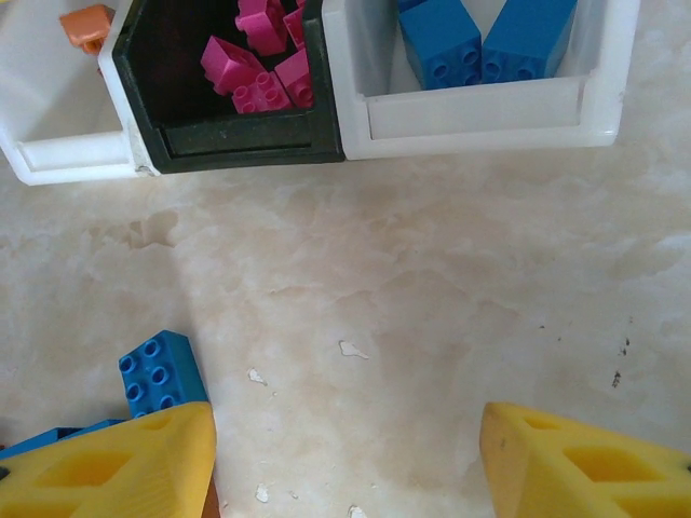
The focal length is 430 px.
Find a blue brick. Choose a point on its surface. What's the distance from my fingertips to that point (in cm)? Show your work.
Where the fingertips would meet: pixel (348, 423), depth ≈ 9.3 cm
Blue brick: pixel (162, 378), depth ≈ 21.3 cm
Forward = object depth - fingertip depth = 21.3 - 9.3 = 12.0 cm
Right of the fingertips ≈ -9.3 cm
Down from the fingertips ≈ 2.2 cm
Distance = sqrt(forward^2 + right^2 + down^2) = sqrt(12.0^2 + (-9.3)^2 + 2.2^2) = 15.3 cm
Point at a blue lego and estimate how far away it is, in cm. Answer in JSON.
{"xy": [439, 31], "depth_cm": 21.6}
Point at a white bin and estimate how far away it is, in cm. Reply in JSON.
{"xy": [569, 110], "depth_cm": 17.5}
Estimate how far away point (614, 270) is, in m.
0.183
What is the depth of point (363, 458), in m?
0.189
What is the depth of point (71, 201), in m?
0.317
